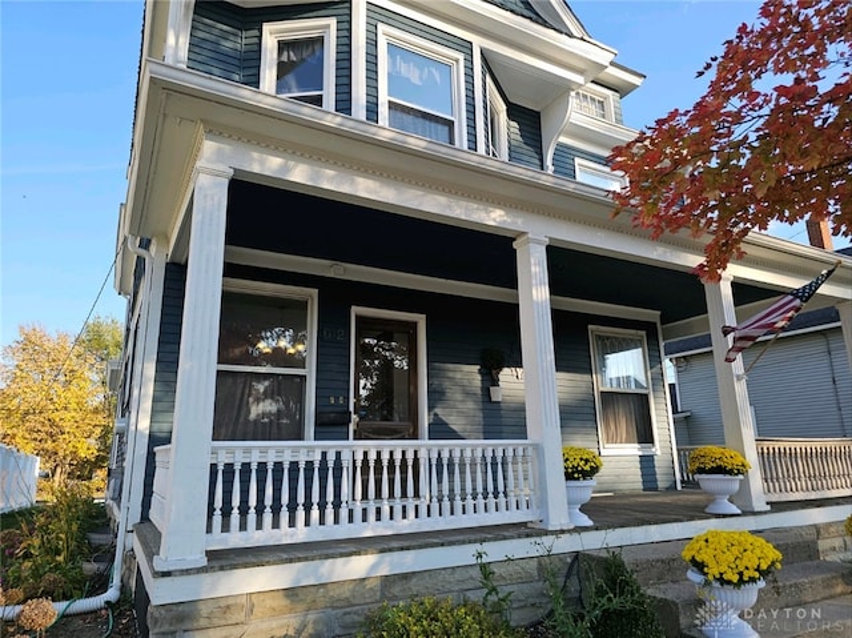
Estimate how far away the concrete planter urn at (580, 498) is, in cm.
435.2
